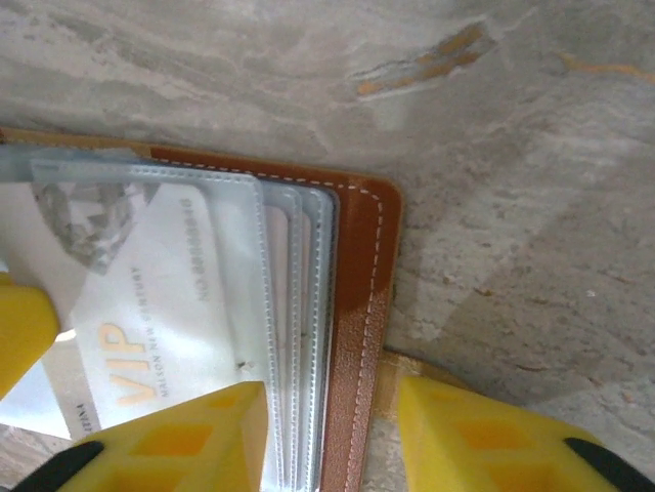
Operator question: how far should I jog the arm left/right and up/down to center on the leather cover at 369,199?
7 millimetres to the right and 46 millimetres up, roughly.

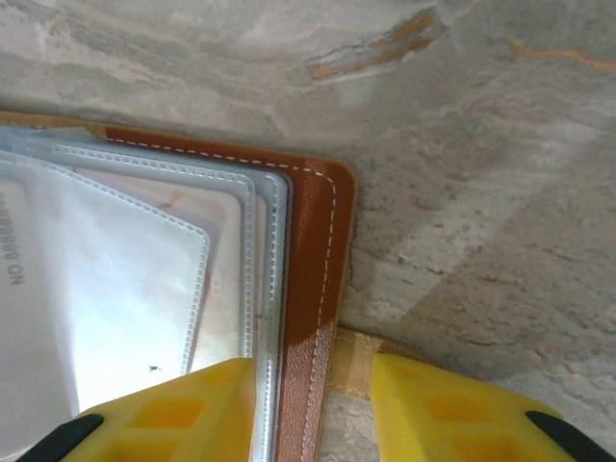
Operator question: how far should I jog the arm left/right and up/down to center on the leather cover at 323,183?
2 millimetres to the right and 48 millimetres up, roughly.

